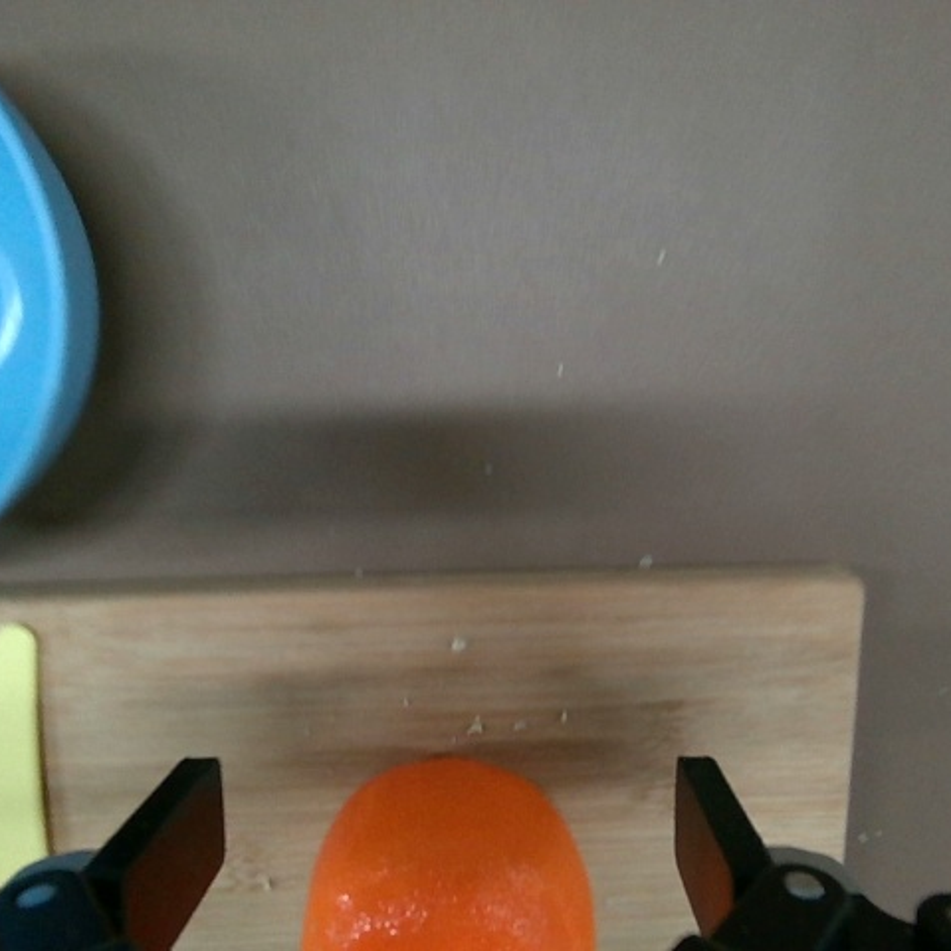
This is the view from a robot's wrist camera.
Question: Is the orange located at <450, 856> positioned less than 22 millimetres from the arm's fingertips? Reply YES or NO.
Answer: NO

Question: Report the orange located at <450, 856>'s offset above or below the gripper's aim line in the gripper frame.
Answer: down 29 millimetres

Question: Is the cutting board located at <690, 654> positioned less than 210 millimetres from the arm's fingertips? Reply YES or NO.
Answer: YES

